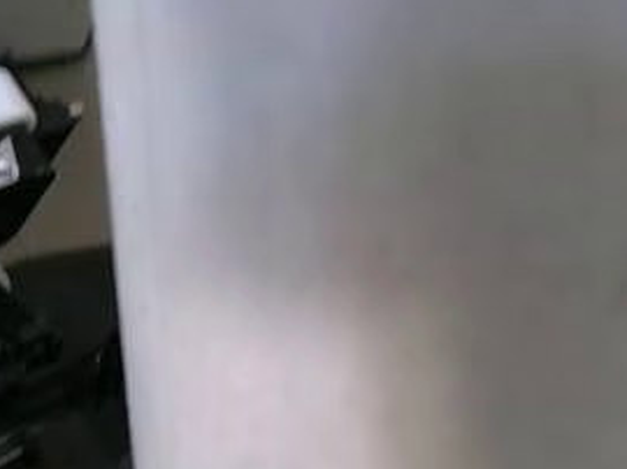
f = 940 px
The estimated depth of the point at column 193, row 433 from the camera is 5.5 centimeters.
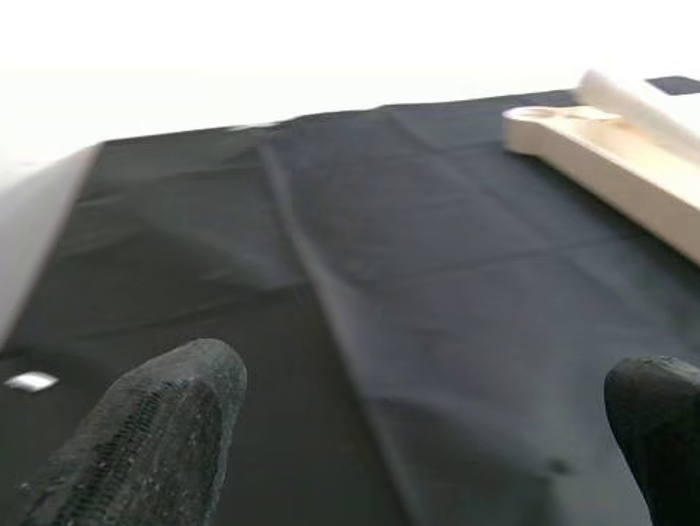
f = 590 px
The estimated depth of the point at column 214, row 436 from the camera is 8.6 centimeters.
